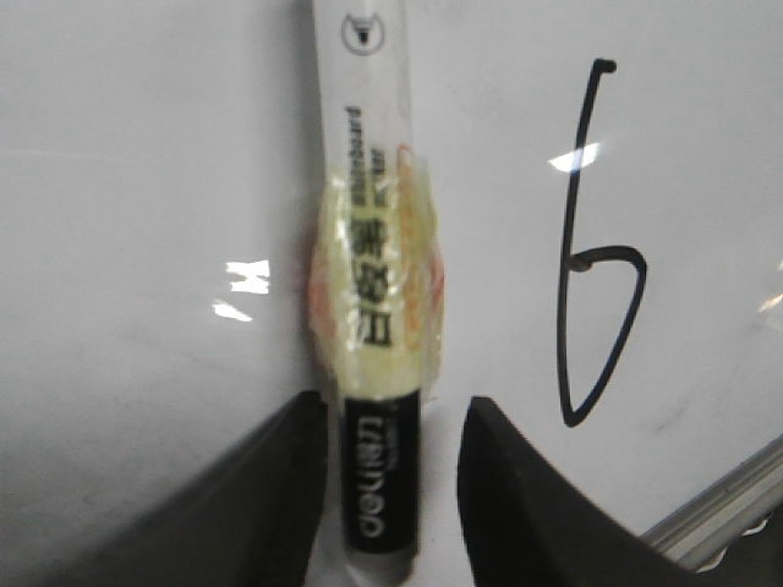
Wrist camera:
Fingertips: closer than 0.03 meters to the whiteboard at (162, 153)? no
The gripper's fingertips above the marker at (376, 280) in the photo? no
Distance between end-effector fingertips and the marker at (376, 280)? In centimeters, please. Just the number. 3.8
